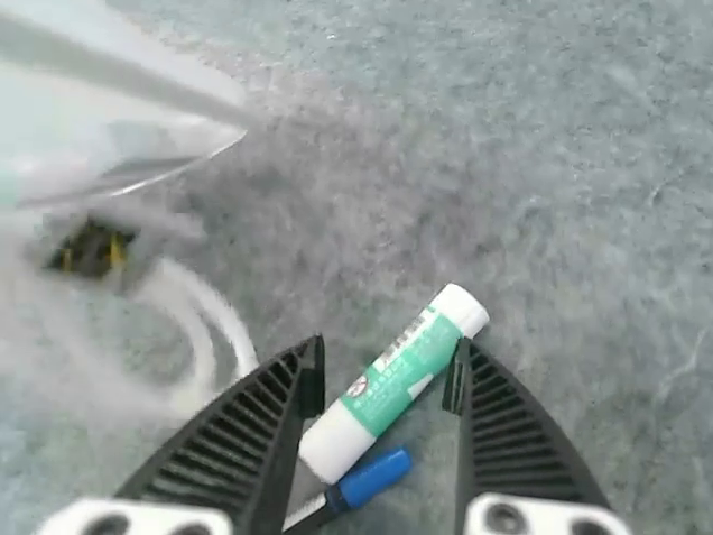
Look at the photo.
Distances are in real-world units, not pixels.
what is distance between point (388,477) and point (454,164)
Answer in a sentence.
Between point (388,477) and point (454,164), the distance is 5.6 in.
Does the camera see point (666,108) at a greater distance than point (389,400)? Yes or no?
Yes.
Depth check: which is nearer the camera, point (51,404) or point (388,477)? Answer in a sentence.
Of point (388,477) and point (51,404), the one nearer the lens is point (388,477).
Tell me how far into the scene point (454,164) sits, measured from the camera. Answer in a sentence.
The camera sees point (454,164) at a depth of 9.4 in.
what depth is point (276,252) at
Answer in a sentence.
The estimated depth of point (276,252) from the camera is 9.3 in.
How far away does point (329,252) sit from the point where this was shot? Answer in a sentence.
The camera sees point (329,252) at a depth of 9.1 in.
What's the distance between point (276,252) and point (329,252)? Answer in a sentence.
The estimated distance from point (329,252) to point (276,252) is 1.0 in.
